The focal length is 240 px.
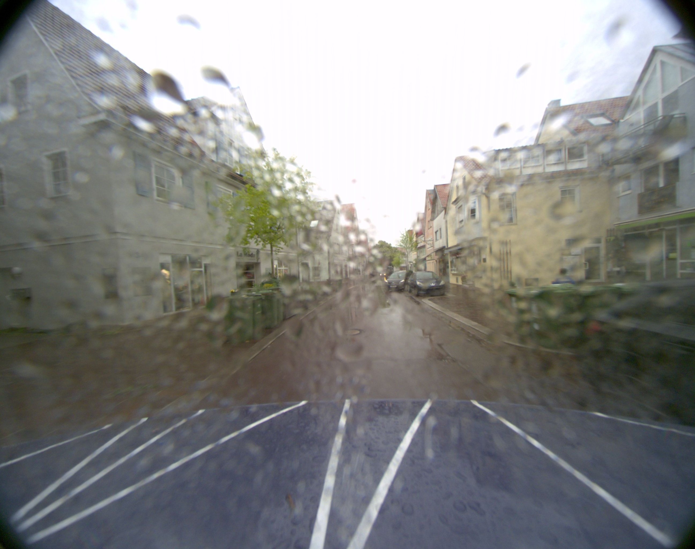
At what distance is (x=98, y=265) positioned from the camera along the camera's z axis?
23.9ft

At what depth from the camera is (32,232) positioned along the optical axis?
782 cm

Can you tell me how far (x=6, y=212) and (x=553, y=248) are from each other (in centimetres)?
2395

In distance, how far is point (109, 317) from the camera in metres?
7.27

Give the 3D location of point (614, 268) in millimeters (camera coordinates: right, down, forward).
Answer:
(14153, -474, 13009)

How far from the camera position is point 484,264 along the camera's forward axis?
1535 centimetres

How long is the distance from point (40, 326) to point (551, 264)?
899 inches

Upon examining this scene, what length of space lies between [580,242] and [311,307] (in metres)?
15.4

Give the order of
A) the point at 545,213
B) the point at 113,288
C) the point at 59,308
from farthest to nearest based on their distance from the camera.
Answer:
the point at 545,213
the point at 59,308
the point at 113,288

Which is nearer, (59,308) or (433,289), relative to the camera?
(59,308)

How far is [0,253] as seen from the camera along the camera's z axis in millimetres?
8345

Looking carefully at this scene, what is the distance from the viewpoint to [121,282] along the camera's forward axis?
723 centimetres

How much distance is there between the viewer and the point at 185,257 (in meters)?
9.30

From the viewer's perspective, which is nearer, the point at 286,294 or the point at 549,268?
the point at 286,294

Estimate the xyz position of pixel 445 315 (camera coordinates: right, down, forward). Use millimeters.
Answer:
(3491, 1390, 8817)

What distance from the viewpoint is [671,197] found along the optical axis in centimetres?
1047

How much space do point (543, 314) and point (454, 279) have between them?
1943 cm

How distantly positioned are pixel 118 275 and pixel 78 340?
2101 millimetres

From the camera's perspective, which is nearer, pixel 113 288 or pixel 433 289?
pixel 113 288

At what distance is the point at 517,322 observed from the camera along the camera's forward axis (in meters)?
5.09

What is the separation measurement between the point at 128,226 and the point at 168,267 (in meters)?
1.80

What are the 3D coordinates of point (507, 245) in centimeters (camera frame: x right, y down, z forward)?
(939, -189, 1446)

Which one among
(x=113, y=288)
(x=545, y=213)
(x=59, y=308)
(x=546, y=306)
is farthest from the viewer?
(x=545, y=213)
